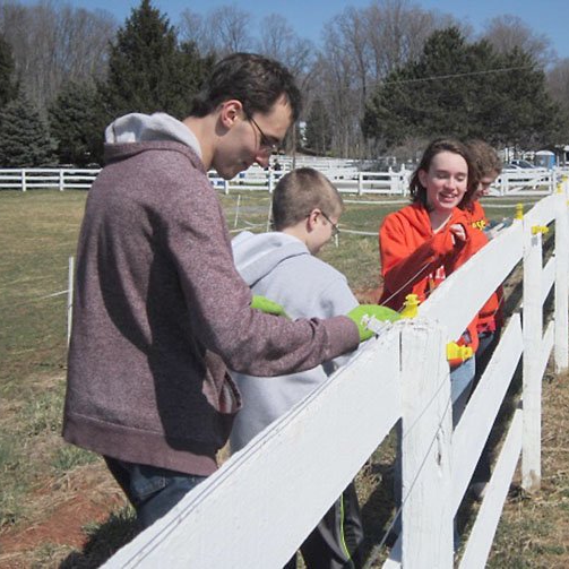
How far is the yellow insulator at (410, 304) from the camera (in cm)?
181.9
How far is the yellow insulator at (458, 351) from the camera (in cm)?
203.5
